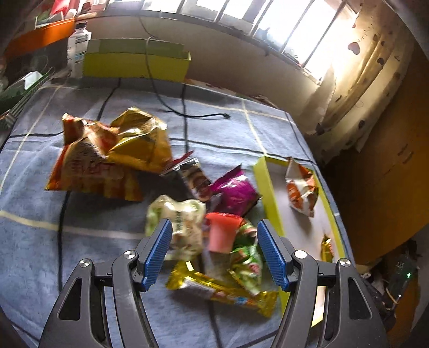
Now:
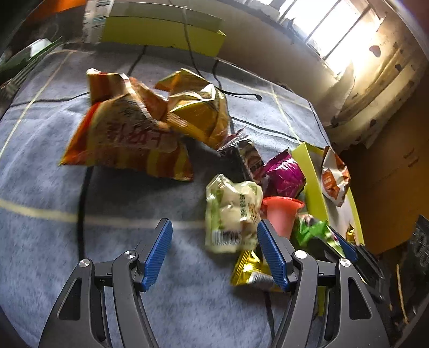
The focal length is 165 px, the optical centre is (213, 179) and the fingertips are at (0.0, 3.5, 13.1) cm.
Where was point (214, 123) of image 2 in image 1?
[152, 153]
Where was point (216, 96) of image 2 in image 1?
[154, 129]
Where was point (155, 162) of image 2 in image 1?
[109, 187]
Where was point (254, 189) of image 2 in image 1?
[196, 206]
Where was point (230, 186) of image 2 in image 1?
[170, 205]
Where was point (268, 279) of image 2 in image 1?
[200, 287]
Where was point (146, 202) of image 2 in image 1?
[104, 217]
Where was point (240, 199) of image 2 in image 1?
[176, 216]
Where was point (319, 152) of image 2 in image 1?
[284, 164]
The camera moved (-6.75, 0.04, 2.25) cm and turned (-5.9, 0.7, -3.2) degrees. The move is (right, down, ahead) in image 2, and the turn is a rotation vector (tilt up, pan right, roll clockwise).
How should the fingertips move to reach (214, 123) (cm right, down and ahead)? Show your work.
In image 1: (152, 153)
Lens distortion: small
Corrected for the turn = (152, 153) rotated by (5.9, -0.7, 3.2) degrees = (150, 132)
Shift in x = 150 - 214 = -64 px
Pixels from centre = 150 - 213 = -63 px
Depth = (focal length * move right - pixels from centre * move ahead) / shift = (165 * (-6.75) - (-63) * 2.25) / (-64) = (-1113.75 - (-141.75)) / (-64) = -972 / (-64) = 15.2 cm
Right of the camera ≈ 0.2 cm
Down from the camera ≈ -5.4 cm
Offset = (right, down, depth) - fingertips = (0.2, -5.4, 15.2) - (0.0, 3.5, 13.1) = (0.2, -8.9, 2.1) cm
Between the fingers? no
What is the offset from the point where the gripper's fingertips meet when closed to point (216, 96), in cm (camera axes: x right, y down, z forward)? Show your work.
In image 1: (154, 129)
Lens distortion: too large to triangulate
Estimated depth ≈ 14.1 cm
Right of the camera ≈ 0.3 cm
Down from the camera ≈ -7.8 cm
Offset = (right, down, depth) - fingertips = (0.3, -7.8, 14.1) - (0.0, 3.5, 13.1) = (0.3, -11.3, 1.0) cm
Between the fingers? no
